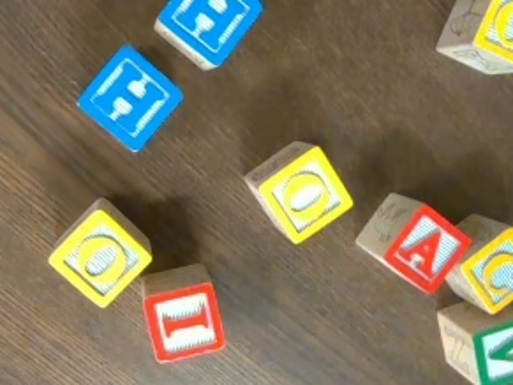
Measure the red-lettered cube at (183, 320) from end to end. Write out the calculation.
Physical size ≈ 3.6 cm
Edges: (172, 271), (192, 356)
Size in the image = √((192 - 172)² + (356 - 271)²) = 87 px
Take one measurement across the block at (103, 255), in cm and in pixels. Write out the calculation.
Physical size ≈ 3.2 cm
Edges: (73, 225), (129, 281)
Size in the image = √((129 - 73)² + (281 - 225)²) = 79 px
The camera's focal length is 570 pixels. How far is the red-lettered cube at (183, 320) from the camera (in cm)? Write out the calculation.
Depth = focal length × physical size / size in the image = 570 × 3.6 / 87 = 23.6 cm
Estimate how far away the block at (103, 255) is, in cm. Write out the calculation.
Depth = focal length × physical size / size in the image = 570 × 3.2 / 79 = 23.1 cm
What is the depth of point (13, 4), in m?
0.239
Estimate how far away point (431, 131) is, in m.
0.269
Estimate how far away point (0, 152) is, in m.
0.247
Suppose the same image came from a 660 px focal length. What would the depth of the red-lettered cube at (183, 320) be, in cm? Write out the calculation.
Depth = focal length × physical size / size in the image = 660 × 3.6 / 87 = 27.3 cm
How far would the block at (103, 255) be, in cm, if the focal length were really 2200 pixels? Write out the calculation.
Depth = focal length × physical size / size in the image = 2200 × 3.2 / 79 = 89.1 cm
